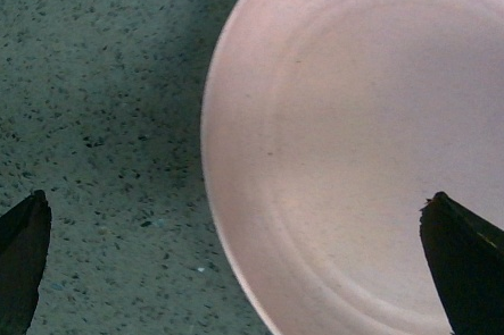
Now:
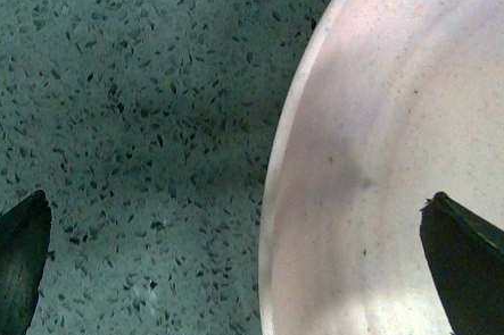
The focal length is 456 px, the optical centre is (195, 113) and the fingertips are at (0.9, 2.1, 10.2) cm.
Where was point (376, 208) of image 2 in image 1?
[276, 127]
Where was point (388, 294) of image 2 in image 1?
[285, 180]
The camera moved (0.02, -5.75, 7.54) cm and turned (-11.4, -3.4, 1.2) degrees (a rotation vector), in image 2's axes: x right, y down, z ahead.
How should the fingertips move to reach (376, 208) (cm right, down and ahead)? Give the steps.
In image 1: (276, 127)
Lens distortion: small
With the camera's turn undone = (276, 127) rotated by (11.4, 3.4, -1.2) degrees = (305, 33)
Shift in y = 33 − 208 = -175 px
Pixels from centre = 33 − 113 = -80 px
Depth = (focal length × move down − pixels from centre × move ahead) / shift = (456 × (-5.75) − (-80) × 7.54) / (-175) = (-2622 − (-603.2)) / (-175) = -2018.8 / (-175) = 11.5 cm
Right of the camera = (x − centre x) × depth / focal length = (376 − 195) × 11.5 / 456 = 4.6 cm
Down from the camera = (y − centre y) × depth / focal length = (208 − 113) × 11.5 / 456 = 2.4 cm
From the fingertips = (right, down, depth) − fingertips = (4.6, 2.4, 11.5) − (0.9, 2.1, 10.2) = (3.7, 0.3, 1.3) cm
If I closed now, would that point be between the fingertips? maybe
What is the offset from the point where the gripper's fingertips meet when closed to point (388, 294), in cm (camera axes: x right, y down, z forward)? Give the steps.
In image 1: (285, 180)
Lens distortion: small
With the camera's turn undone = (285, 180) rotated by (11.4, 3.4, -1.2) degrees = (313, 87)
Shift in y = 87 − 294 = -207 px
Pixels from centre = 87 − 113 = -26 px
Depth = (focal length × move down − pixels from centre × move ahead) / shift = (456 × (-5.75) − (-26) × 7.54) / (-207) = (-2622 − (-196.04)) / (-207) = -2425.96 / (-207) = 11.7 cm
Right of the camera = (x − centre x) × depth / focal length = (388 − 195) × 11.7 / 456 = 5.0 cm
Down from the camera = (y − centre y) × depth / focal length = (294 − 113) × 11.7 / 456 = 4.6 cm
From the fingertips = (right, down, depth) − fingertips = (5.0, 4.6, 11.7) − (0.9, 2.1, 10.2) = (4.1, 2.5, 1.5) cm
If I closed now, would that point be between the fingertips? no
